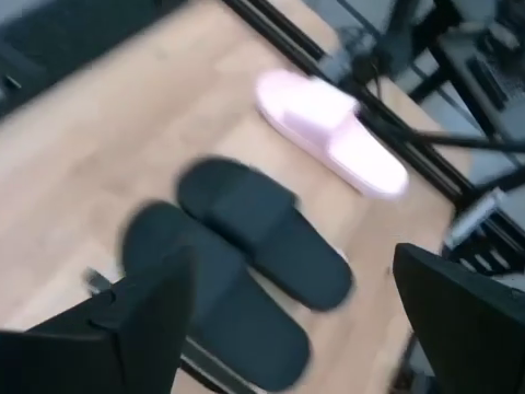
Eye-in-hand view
[request] I need the approach-axis distance from the fingertips to the black slides at (240, 264). Measure in centimetres. Reply in plain English.
[reply] Close to 21.6 centimeters.
[request] In the wrist camera's image, what's the vertical gap between the black slides at (240, 264) and the gripper's pointing direction in centimetres? Reply in plain English.
[reply] Go 12.6 centimeters down.
[request] Which way is the black slides at (240, 264), left or right of the gripper jaws? Reply in plain English.
[reply] Hmm, left.
